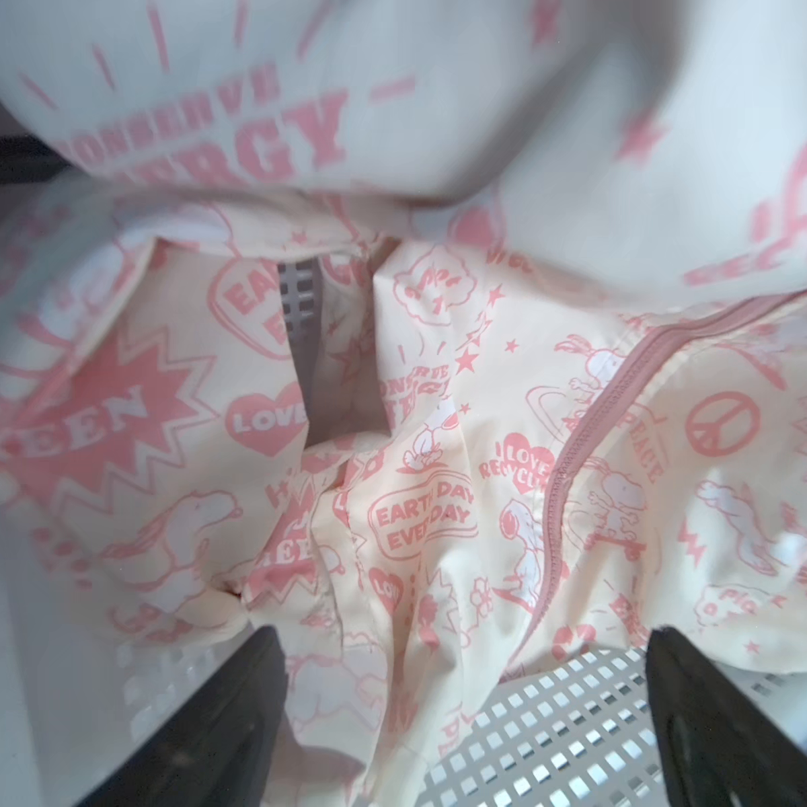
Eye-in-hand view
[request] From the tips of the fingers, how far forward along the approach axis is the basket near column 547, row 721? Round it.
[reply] 4 inches
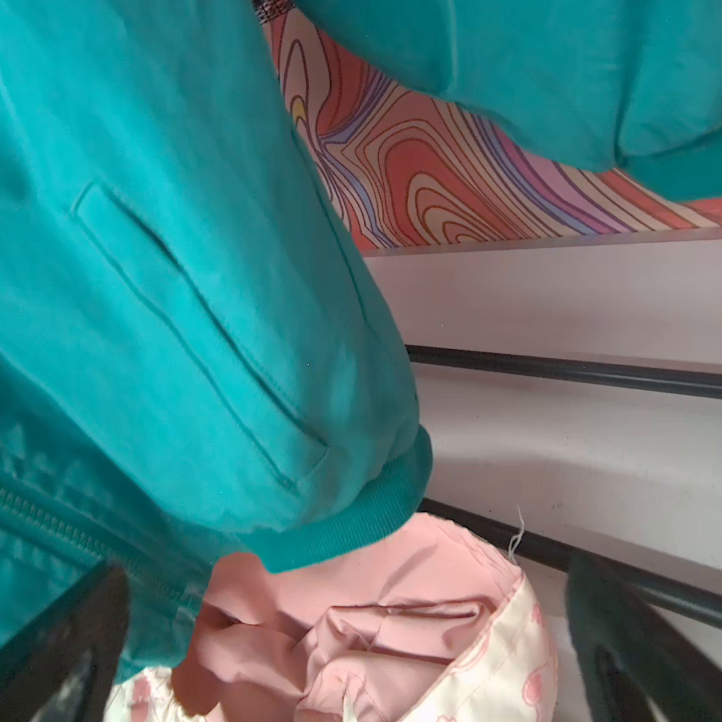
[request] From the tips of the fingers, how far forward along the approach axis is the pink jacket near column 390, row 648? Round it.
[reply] 4 inches
